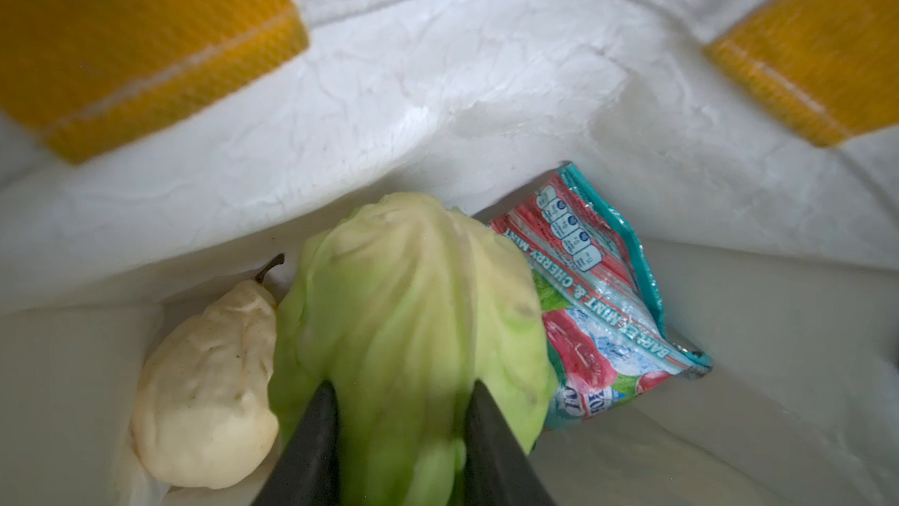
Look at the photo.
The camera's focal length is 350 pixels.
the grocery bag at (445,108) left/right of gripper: right
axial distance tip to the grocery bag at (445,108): 1.5 inches
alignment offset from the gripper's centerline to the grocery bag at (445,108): right by 0.6 inches, up by 2.6 inches
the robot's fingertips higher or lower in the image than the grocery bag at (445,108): lower
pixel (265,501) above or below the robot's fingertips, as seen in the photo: below
